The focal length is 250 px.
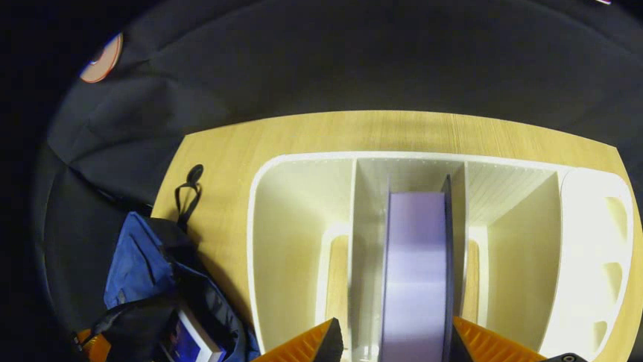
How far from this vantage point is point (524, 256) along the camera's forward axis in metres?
0.158

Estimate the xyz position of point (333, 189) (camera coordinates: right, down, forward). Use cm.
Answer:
(1.2, 1.0, 24.5)

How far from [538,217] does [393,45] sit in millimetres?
289

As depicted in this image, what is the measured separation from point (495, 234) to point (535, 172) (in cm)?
14.1

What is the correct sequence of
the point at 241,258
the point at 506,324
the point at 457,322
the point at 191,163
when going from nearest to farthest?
1. the point at 457,322
2. the point at 506,324
3. the point at 241,258
4. the point at 191,163

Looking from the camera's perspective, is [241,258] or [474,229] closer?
[474,229]

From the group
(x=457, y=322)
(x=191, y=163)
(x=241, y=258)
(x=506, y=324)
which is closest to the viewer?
(x=457, y=322)

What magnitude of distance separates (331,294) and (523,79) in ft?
1.532

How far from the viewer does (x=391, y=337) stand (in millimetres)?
105

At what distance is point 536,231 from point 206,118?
2.119 feet

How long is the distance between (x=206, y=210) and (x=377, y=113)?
1.337 feet

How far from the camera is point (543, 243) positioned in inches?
5.17

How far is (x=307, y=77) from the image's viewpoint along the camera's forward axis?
366mm

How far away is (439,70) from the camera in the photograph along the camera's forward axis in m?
0.287

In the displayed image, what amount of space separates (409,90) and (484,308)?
1.314 feet

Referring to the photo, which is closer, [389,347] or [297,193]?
[389,347]

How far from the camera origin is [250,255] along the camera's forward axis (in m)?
0.195

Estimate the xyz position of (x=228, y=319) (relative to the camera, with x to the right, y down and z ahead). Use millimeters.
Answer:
(-166, 231, 300)

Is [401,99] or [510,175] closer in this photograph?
[510,175]

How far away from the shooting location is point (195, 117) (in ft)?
1.659

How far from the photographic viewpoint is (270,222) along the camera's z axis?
0.228 m

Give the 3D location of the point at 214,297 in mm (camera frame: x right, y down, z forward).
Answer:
(-190, 197, 321)

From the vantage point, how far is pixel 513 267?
0.578 feet
